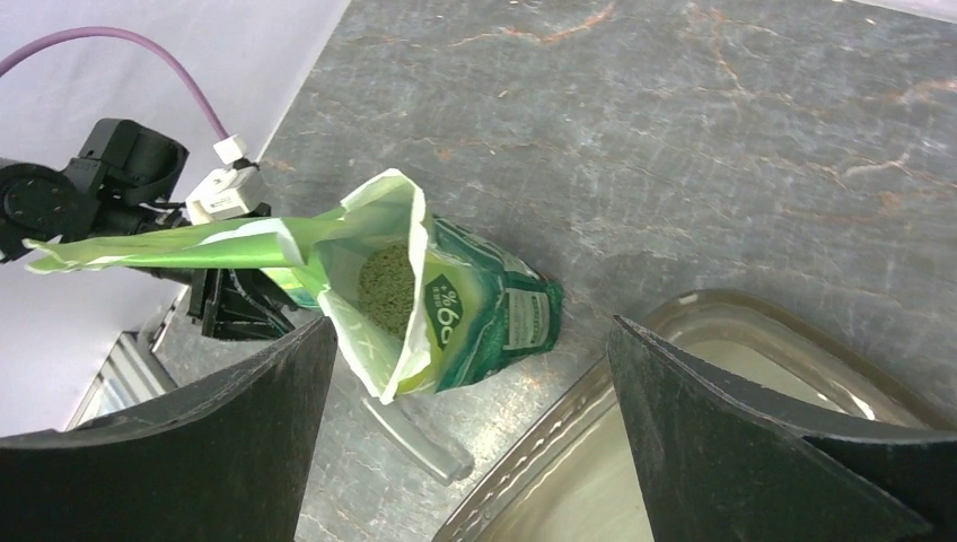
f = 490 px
the green bag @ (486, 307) lateral offset relative to the gripper: 1.0 centimetres to the right
end effector approach offset of the green bag: 10.0 centimetres
